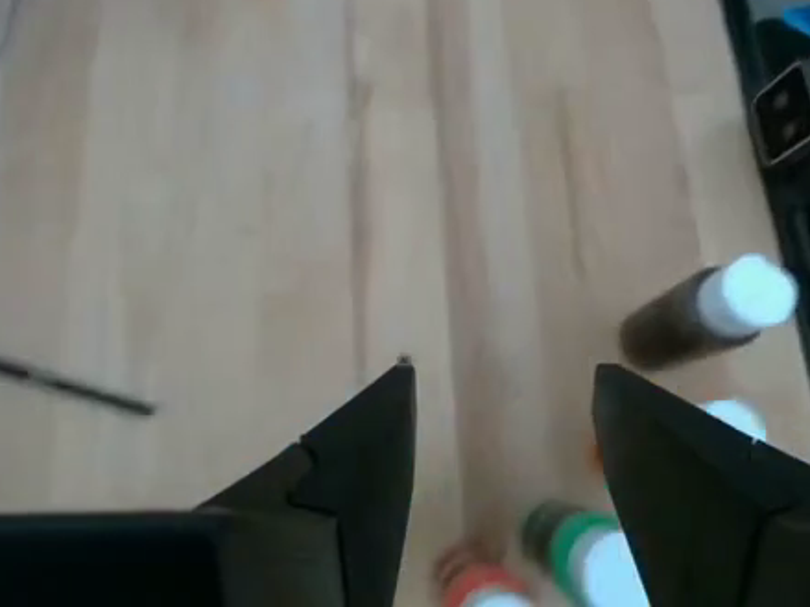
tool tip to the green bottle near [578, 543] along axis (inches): 2.3
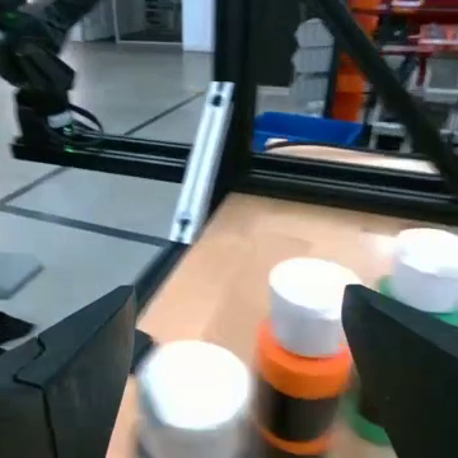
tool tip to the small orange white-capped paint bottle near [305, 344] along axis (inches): 0.6
